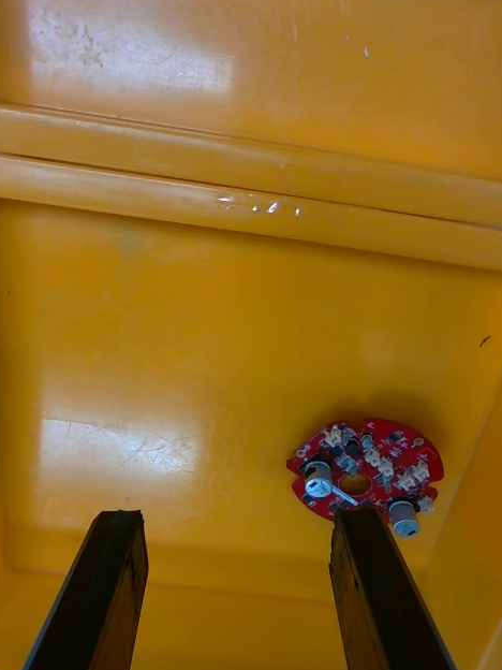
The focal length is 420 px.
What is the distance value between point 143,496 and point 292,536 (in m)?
0.107

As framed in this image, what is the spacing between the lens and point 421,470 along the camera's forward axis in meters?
0.251

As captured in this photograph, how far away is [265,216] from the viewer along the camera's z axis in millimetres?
153

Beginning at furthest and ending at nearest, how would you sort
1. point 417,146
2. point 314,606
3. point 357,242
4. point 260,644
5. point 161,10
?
point 314,606
point 260,644
point 417,146
point 161,10
point 357,242

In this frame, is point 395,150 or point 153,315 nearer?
point 395,150

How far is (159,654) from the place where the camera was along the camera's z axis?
0.926 ft

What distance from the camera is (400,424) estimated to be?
24.6cm

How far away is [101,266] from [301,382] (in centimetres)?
13.1

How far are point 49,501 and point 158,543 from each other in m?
0.080

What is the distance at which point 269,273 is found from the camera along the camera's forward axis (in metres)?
0.226

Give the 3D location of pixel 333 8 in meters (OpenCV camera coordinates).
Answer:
(0.037, -0.146, 0.183)

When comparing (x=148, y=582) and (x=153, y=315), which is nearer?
(x=153, y=315)

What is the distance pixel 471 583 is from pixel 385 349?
0.512 ft

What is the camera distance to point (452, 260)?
0.160 meters

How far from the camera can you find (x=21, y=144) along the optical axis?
0.473ft

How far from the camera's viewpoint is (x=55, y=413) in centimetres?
25.9

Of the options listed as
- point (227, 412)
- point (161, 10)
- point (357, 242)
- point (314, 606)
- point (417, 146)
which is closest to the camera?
point (357, 242)

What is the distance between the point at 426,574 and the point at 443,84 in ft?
1.023

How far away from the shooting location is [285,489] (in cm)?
28.1

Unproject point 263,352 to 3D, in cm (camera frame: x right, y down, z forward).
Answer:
(0.7, 1.0, 24.4)

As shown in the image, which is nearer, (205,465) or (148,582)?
(205,465)

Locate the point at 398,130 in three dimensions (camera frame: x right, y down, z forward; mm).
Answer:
(71, -99, 202)

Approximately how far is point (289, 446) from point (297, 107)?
0.628ft
